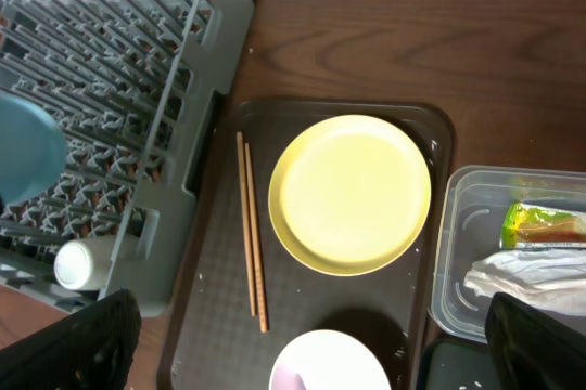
In the left-right direction, the plate located at (348, 194) is displaced from the claw by 5 cm right.
The black tray located at (218, 353) is located 38 cm from the end effector's fingertips.
The forward distance from the fingertips along the gripper's axis to the plate located at (348, 194) is 30 cm.
